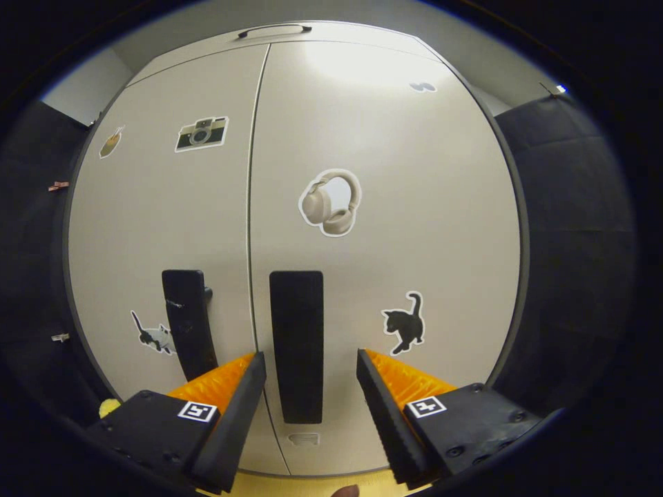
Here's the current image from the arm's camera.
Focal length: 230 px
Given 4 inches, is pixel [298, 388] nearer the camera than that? No.
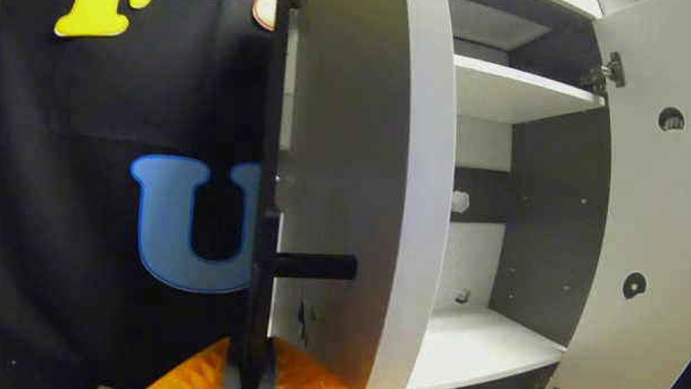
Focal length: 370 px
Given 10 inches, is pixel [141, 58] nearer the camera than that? No.
